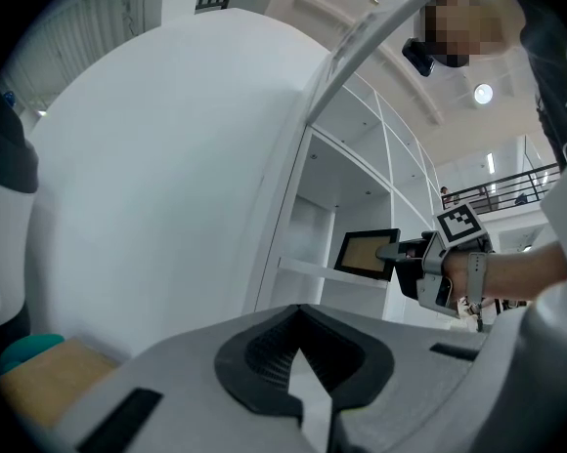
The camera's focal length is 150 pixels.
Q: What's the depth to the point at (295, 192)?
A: 209 millimeters
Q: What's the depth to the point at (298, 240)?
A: 476 millimeters
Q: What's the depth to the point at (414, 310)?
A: 599 millimeters
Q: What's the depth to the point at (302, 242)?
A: 481 millimeters
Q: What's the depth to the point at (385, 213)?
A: 327 millimeters
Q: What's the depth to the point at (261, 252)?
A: 175 millimeters
